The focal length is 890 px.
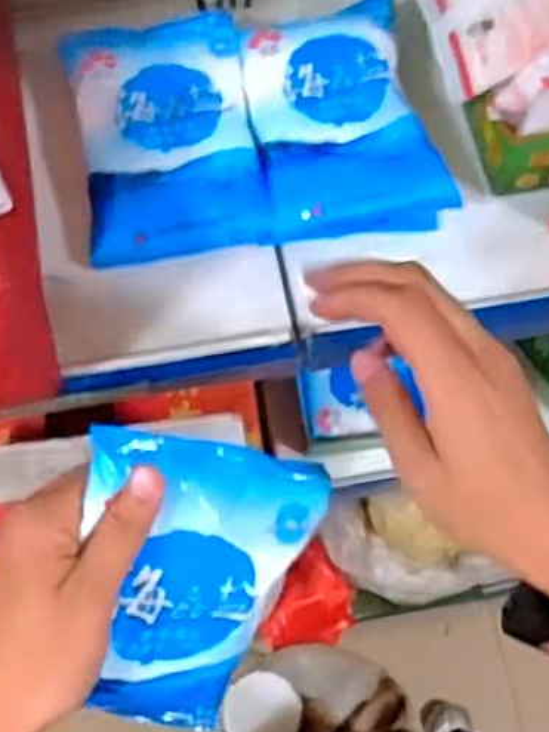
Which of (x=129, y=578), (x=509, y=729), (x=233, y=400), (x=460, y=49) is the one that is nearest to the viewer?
(x=129, y=578)

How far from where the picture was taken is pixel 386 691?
3.579 feet

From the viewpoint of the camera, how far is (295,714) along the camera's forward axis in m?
1.044

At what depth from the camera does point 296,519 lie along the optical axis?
0.402 m

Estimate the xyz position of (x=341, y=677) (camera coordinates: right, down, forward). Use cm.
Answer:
(8.1, 38.0, 107.2)

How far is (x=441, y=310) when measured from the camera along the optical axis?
0.367m

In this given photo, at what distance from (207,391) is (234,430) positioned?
12.4 cm

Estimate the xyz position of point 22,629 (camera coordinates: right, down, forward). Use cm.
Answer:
(-9.7, 10.1, 33.9)

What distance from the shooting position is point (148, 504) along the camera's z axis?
1.194 feet

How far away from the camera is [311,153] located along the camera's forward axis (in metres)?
0.568

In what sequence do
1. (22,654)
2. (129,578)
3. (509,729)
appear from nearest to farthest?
(22,654)
(129,578)
(509,729)

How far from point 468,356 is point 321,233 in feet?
0.745

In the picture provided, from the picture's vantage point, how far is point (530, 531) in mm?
363

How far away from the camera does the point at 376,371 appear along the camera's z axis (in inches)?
15.22

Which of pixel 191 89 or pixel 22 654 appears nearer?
pixel 22 654

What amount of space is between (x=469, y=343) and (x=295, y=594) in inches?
37.90

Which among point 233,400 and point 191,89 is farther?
point 233,400

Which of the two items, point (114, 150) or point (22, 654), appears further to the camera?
point (114, 150)

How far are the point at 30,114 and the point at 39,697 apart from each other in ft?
1.384

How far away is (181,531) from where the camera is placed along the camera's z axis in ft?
1.245

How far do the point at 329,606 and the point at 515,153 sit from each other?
33.47 inches

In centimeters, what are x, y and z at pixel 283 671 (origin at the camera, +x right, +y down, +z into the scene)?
(1.1, 36.8, 105.7)

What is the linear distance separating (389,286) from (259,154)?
230mm
